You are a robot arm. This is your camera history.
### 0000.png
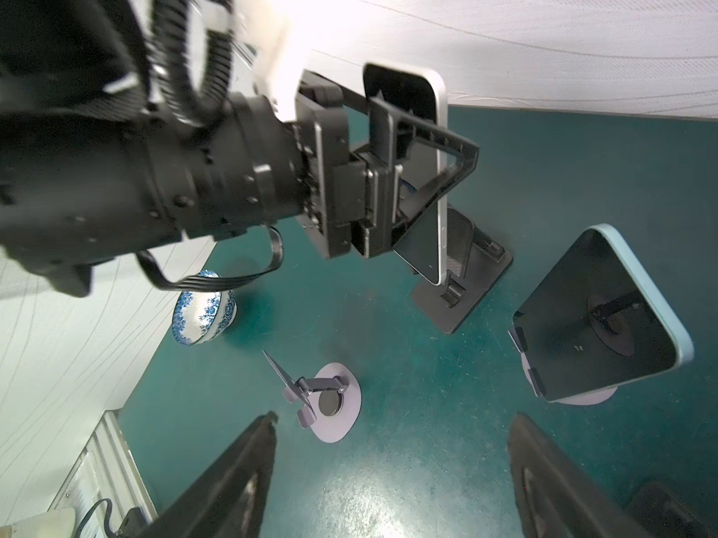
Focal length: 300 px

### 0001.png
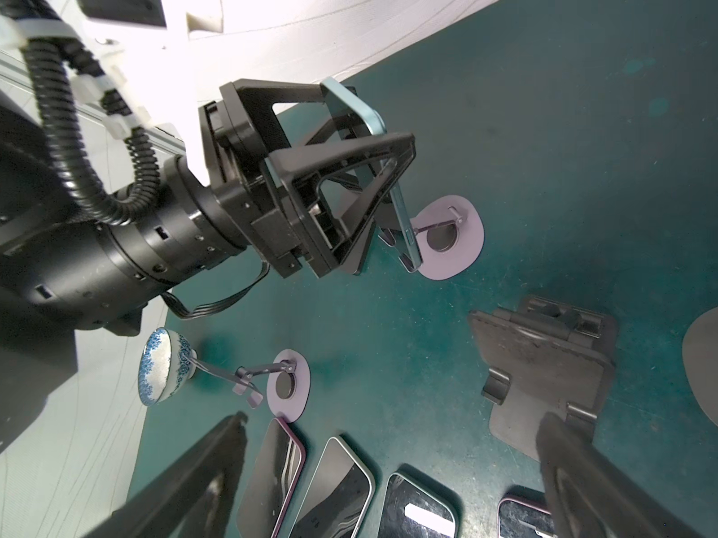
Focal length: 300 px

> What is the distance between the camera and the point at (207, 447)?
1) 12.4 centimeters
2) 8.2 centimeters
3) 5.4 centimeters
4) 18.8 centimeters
2)
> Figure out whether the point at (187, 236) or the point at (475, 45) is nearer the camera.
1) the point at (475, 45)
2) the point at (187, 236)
2)
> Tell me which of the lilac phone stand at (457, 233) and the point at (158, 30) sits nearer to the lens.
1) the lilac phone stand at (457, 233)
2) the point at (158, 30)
2)
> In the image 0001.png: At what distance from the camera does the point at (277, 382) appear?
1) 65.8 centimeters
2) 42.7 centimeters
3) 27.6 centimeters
2)
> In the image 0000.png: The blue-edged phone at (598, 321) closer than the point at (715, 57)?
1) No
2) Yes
2)
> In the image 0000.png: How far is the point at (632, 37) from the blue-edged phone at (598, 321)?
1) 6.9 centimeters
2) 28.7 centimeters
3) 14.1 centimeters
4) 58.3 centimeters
2)
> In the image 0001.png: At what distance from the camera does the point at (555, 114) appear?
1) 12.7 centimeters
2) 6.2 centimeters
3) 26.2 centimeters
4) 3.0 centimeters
3)
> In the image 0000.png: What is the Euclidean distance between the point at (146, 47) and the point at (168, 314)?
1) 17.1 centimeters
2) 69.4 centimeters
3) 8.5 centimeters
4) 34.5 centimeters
2)
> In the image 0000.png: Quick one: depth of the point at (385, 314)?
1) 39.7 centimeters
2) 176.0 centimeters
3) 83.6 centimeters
1)
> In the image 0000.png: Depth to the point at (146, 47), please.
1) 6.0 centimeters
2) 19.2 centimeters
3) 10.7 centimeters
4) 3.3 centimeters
3)
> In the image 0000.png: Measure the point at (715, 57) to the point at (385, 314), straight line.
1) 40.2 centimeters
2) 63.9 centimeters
1)
